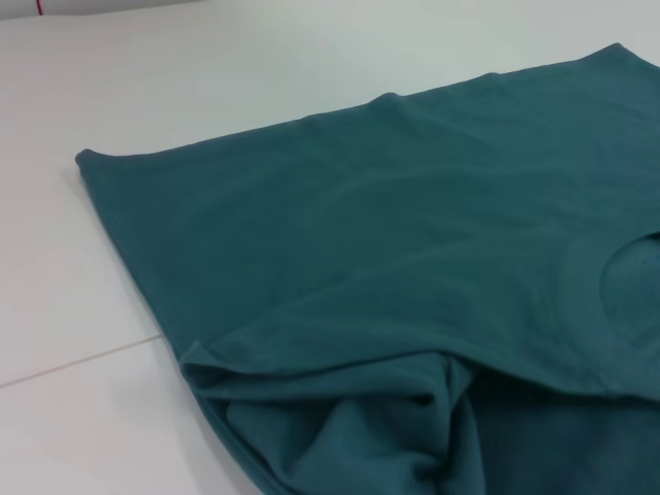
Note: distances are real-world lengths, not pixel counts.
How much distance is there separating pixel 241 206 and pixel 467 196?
15.2cm

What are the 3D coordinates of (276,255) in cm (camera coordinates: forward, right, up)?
(37.0, -2.8, -0.2)

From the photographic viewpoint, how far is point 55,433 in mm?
270

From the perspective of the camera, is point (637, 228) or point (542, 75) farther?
point (542, 75)

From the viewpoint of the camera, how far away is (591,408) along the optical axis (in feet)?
0.914

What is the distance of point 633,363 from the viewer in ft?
0.987

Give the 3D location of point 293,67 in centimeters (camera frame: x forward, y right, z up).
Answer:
(62.3, -3.0, 18.2)

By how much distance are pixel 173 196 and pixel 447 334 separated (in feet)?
0.678

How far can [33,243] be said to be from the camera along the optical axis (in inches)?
15.02

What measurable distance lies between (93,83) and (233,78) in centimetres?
12.8

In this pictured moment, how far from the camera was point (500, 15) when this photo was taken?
0.761 metres

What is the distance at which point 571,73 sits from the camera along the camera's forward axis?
1.984ft

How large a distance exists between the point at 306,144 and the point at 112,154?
0.478 feet

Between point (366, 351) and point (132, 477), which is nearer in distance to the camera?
point (132, 477)

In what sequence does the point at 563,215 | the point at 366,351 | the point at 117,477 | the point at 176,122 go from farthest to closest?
the point at 176,122 → the point at 563,215 → the point at 366,351 → the point at 117,477

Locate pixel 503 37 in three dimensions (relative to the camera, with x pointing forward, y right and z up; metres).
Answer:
(0.697, 0.198, 0.236)

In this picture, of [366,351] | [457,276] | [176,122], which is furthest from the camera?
[176,122]

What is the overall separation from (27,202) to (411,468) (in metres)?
0.308

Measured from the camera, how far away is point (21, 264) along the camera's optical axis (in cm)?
36.5

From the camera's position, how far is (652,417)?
10.81 inches

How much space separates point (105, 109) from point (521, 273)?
37.3cm

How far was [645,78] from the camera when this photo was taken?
59.0 centimetres

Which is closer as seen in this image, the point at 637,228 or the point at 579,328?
the point at 579,328
